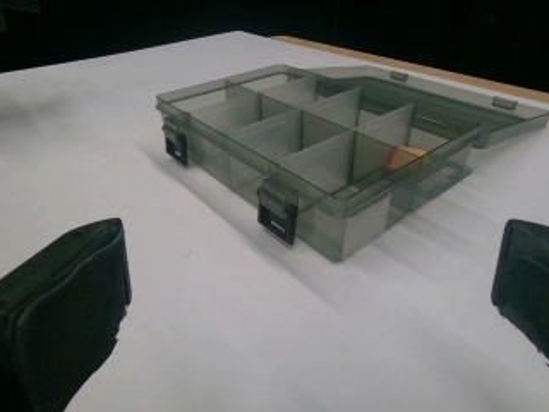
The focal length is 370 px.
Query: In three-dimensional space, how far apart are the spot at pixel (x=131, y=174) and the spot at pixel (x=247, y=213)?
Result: Around 4.1 in
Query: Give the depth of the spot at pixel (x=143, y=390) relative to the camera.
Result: Around 5.6 in
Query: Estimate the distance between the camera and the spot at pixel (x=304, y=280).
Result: Around 7.3 in
